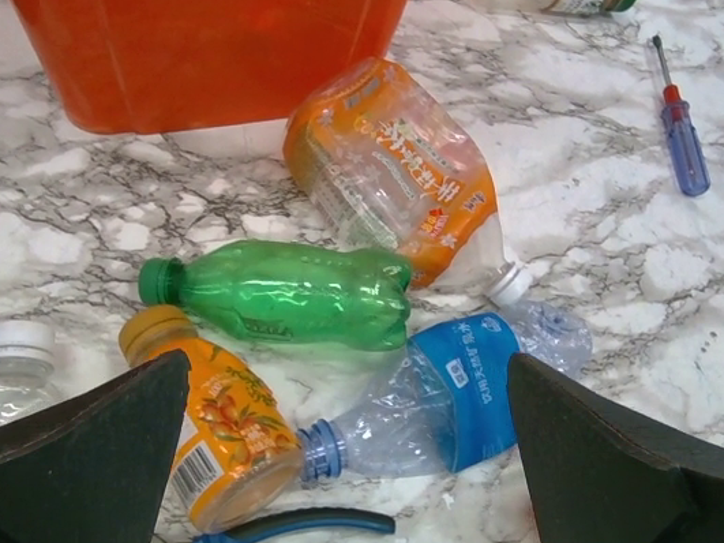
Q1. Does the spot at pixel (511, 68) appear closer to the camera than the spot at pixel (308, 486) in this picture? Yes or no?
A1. no

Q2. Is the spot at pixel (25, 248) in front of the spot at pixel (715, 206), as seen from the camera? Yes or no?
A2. yes

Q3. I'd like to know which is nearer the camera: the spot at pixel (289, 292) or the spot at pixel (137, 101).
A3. spot at pixel (289, 292)

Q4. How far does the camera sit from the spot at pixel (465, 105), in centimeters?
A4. 47.2

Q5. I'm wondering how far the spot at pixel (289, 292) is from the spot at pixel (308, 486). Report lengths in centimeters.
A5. 11.5

